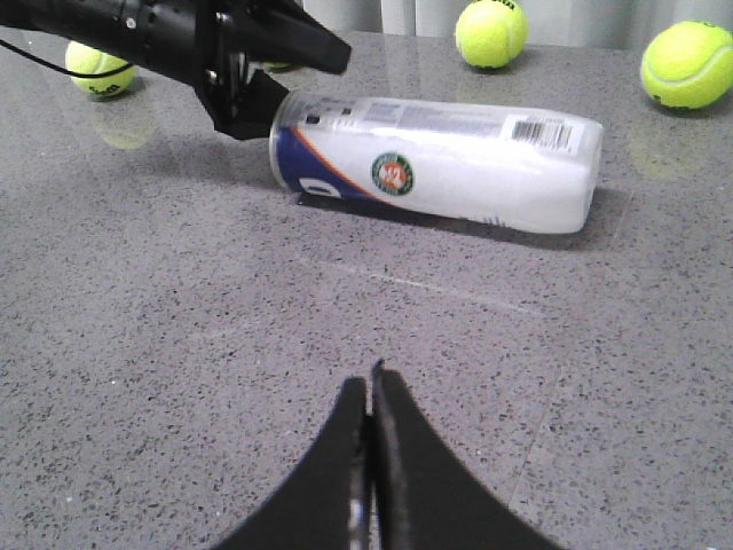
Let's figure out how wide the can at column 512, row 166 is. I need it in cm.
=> 6.9 centimeters
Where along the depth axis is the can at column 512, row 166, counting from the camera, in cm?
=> 32.3 centimeters
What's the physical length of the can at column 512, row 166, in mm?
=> 207 millimeters
